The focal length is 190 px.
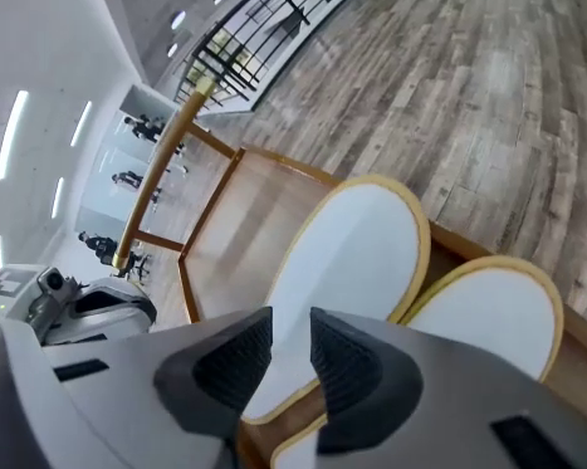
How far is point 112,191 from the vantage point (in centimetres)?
410.9

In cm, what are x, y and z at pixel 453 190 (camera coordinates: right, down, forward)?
(64.6, -16.6, 63.2)

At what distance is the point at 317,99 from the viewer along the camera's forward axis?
53.02 inches

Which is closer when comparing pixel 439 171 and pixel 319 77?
pixel 439 171

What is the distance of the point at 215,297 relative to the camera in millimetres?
269

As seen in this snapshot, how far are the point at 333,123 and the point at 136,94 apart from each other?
5.963 meters

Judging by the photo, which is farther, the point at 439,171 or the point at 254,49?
the point at 254,49

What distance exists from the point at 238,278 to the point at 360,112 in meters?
1.243

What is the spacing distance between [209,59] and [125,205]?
5035 millimetres

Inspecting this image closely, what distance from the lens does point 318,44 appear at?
5.494 ft

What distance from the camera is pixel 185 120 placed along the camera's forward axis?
0.263 metres

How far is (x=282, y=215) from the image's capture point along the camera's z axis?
0.228m

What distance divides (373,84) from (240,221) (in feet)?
4.495

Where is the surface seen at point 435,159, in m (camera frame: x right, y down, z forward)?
(0.635, -0.323, 0.699)

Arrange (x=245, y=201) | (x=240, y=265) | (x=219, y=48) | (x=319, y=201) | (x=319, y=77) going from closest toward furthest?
(x=319, y=201) < (x=240, y=265) < (x=245, y=201) < (x=319, y=77) < (x=219, y=48)

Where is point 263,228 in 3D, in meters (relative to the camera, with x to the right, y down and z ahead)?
(-0.039, -0.008, 0.245)

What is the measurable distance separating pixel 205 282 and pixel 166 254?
3.031m

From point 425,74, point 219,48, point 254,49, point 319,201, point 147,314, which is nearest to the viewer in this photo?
point 147,314

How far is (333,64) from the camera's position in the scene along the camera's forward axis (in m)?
1.358

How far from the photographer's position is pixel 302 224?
8.07 inches

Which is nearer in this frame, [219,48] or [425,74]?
[425,74]

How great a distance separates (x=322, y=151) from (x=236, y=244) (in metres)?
1.071

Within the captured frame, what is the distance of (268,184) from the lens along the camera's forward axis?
0.265 meters
